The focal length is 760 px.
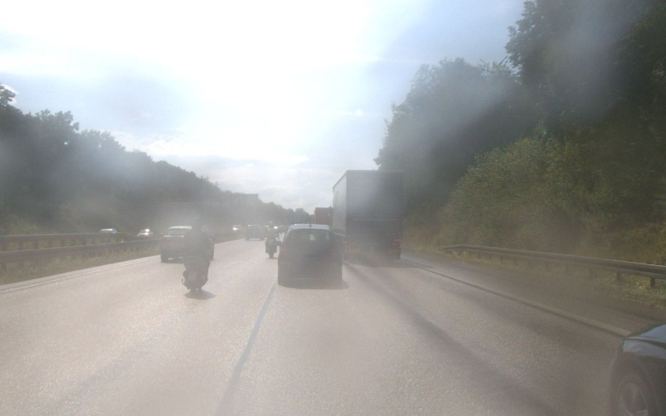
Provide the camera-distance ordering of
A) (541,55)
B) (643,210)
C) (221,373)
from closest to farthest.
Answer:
1. (221,373)
2. (643,210)
3. (541,55)

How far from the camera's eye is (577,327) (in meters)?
12.2

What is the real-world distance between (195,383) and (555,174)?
1291 inches

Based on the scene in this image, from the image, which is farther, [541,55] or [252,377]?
[541,55]

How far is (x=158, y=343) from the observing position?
997 cm

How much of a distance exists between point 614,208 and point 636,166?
5.90 ft

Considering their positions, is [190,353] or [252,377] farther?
[190,353]

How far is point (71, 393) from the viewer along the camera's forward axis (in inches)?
266

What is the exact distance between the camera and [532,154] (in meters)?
41.2

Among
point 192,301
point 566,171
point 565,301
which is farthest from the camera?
point 566,171

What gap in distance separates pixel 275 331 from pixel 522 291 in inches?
393

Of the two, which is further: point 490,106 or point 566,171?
point 490,106

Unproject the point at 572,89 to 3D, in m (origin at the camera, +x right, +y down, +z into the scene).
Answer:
(11.30, -5.36, 36.54)

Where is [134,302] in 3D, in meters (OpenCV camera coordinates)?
(-3.97, 1.80, 15.12)

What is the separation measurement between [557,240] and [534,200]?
316 cm

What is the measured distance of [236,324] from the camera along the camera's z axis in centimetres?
1184

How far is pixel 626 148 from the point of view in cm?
3646

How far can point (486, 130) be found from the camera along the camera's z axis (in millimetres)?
67848

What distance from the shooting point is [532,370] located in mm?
8381

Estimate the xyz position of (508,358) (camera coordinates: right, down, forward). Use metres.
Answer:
(2.08, 1.71, 9.10)

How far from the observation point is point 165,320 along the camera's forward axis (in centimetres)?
1256

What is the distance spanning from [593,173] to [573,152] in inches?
65.7

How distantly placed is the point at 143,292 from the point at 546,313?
9019mm
